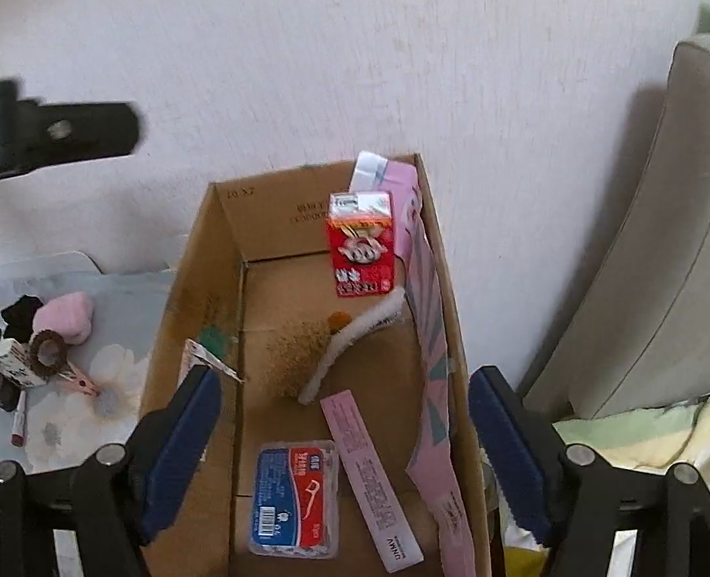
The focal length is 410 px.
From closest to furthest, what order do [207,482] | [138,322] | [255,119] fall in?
[207,482] → [255,119] → [138,322]

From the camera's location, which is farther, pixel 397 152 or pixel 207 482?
pixel 397 152

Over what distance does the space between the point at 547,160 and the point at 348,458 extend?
0.838ft

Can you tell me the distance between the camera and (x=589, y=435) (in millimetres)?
334

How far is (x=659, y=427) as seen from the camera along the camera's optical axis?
30.8 centimetres

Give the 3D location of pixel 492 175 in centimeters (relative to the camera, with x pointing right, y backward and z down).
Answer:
(10.7, -29.1, -8.6)

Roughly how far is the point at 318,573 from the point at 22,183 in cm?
41.8

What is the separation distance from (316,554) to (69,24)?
38.2 cm

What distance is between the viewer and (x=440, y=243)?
0.712 feet

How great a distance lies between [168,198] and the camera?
0.312 meters

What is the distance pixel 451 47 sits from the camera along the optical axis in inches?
8.50

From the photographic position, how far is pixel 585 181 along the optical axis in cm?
28.8

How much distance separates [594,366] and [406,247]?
19.7 cm

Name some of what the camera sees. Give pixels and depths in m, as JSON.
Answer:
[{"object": "long pink box", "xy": [370, 481], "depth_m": 0.217}, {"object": "blue floss pack", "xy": [294, 501], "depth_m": 0.208}, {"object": "cardboard box", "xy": [208, 270], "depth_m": 0.271}, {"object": "brown brush", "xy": [304, 355], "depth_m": 0.289}, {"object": "small carton", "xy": [6, 366], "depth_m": 0.264}, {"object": "pen", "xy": [18, 418], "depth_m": 0.268}]

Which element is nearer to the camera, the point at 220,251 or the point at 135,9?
the point at 135,9

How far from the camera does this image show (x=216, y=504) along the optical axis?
0.208 metres

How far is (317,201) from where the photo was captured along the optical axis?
11.88 inches

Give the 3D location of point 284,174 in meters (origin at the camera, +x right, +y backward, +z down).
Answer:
(-0.051, -0.285, -0.083)
